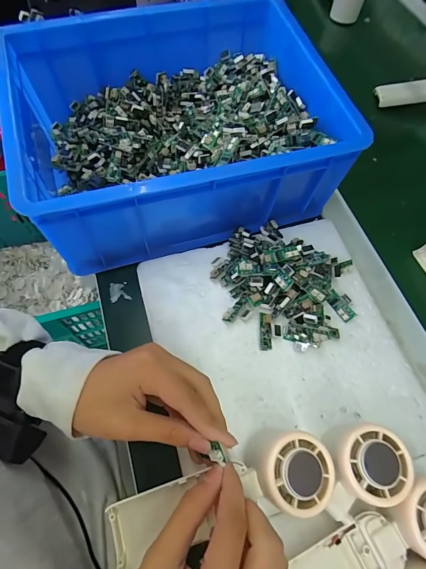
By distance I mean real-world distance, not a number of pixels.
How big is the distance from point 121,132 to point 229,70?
0.176 meters

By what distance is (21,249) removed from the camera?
1069 millimetres

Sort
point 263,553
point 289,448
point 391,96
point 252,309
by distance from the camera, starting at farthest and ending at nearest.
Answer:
1. point 391,96
2. point 252,309
3. point 289,448
4. point 263,553

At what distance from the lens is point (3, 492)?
23.5 centimetres

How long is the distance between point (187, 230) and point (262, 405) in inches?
8.15

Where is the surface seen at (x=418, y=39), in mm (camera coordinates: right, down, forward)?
(444, -528, 673)

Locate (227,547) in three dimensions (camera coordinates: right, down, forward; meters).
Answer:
(0.008, 0.150, 0.183)

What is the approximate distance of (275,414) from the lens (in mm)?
306

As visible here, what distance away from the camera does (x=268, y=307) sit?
0.342 meters

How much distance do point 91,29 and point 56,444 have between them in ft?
1.544

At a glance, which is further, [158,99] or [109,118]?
[158,99]

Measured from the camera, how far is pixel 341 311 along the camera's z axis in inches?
13.46

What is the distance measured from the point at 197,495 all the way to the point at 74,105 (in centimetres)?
46.6

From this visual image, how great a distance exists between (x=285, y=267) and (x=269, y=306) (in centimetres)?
4.6

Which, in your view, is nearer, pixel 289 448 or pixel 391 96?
pixel 289 448

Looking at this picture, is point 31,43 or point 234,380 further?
point 31,43

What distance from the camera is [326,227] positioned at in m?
0.402

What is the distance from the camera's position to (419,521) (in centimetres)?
23.2

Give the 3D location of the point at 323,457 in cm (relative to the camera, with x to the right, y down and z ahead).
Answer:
(8.5, 13.3, 24.5)

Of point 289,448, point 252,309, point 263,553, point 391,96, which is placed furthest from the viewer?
point 391,96

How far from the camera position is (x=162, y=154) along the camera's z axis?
1.261 feet

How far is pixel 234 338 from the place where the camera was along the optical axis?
1.095ft

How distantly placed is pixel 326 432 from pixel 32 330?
0.293 meters
